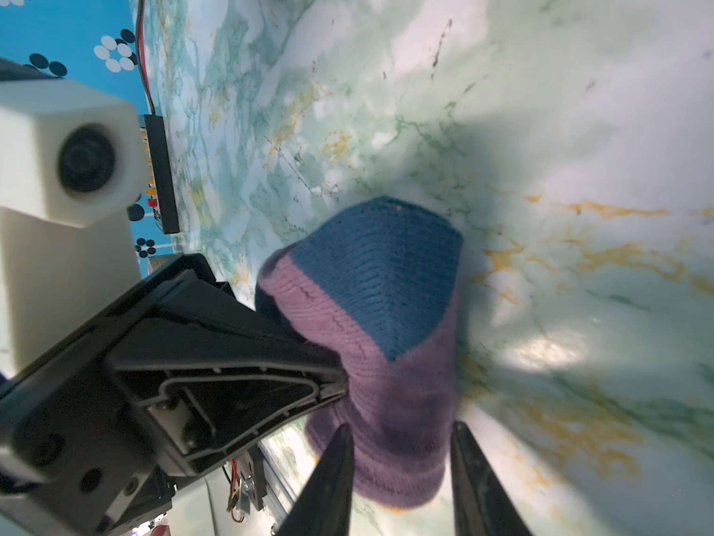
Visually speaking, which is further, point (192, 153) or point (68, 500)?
point (192, 153)

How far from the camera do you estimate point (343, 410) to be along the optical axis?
0.397 feet

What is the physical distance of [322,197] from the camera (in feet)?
0.523

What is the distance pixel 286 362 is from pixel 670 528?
115 millimetres

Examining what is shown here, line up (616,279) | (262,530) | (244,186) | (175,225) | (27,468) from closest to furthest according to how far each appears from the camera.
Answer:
(616,279)
(27,468)
(244,186)
(262,530)
(175,225)

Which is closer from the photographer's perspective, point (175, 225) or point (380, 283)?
point (380, 283)

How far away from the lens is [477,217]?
9.1cm

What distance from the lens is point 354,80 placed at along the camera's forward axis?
125 mm

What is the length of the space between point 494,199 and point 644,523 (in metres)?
0.085

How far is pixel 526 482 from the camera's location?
93 millimetres

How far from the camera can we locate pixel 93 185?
0.353 feet

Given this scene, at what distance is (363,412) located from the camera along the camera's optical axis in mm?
106

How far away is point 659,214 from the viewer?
0.056m

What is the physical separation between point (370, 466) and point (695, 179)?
4.38 inches

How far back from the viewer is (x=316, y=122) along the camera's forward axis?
0.152m

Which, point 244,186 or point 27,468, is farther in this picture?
point 244,186

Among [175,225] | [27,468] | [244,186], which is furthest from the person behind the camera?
[175,225]

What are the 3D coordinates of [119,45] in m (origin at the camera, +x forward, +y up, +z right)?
(0.547, 0.331, -0.371)

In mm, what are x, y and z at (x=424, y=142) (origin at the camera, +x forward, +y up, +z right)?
(102, 39, 23)

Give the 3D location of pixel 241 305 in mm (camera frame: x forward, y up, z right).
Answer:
(140, -15, -47)

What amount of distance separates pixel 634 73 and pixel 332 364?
11.6cm

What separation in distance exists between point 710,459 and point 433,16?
0.125 metres

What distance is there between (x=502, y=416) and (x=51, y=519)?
14.7 centimetres
